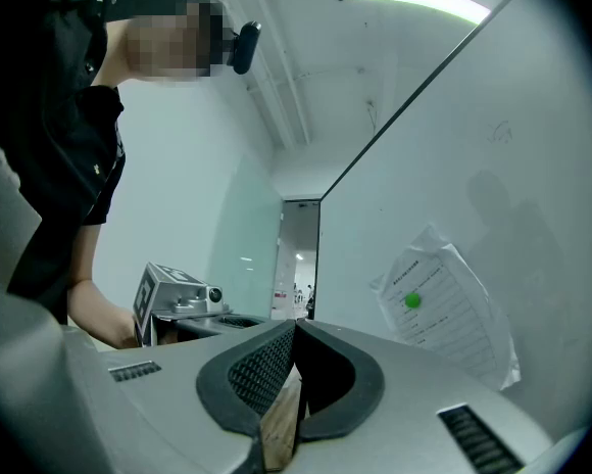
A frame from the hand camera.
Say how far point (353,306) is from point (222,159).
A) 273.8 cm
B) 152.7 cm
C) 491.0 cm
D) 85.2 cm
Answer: B)
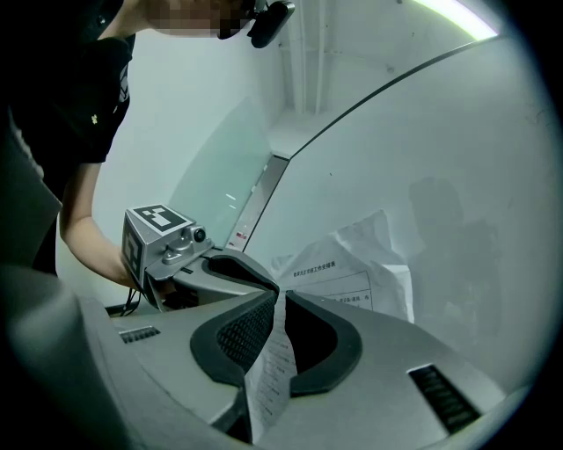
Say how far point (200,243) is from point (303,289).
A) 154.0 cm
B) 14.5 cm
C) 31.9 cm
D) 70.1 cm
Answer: B)
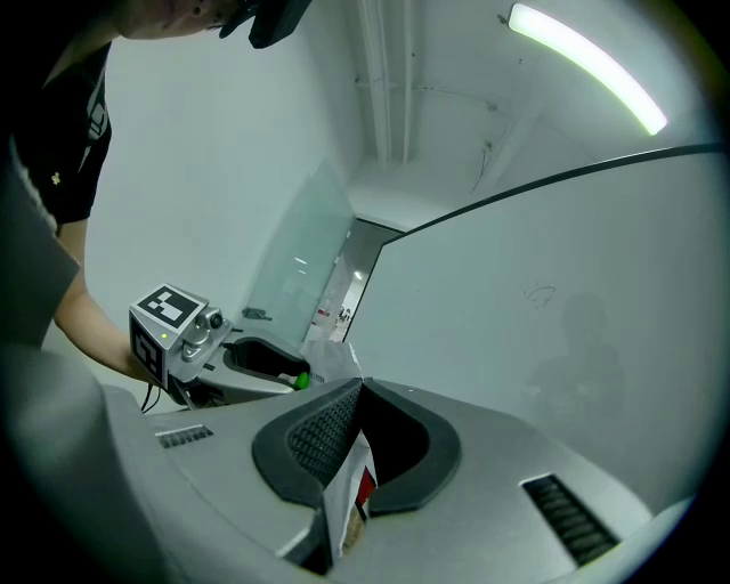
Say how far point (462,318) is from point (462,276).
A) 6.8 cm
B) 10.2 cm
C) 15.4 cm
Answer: B)
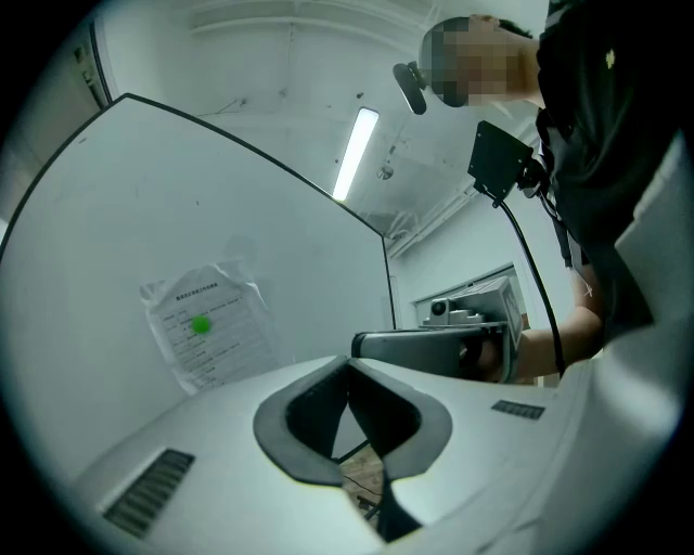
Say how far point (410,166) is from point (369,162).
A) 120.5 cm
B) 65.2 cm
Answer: B)
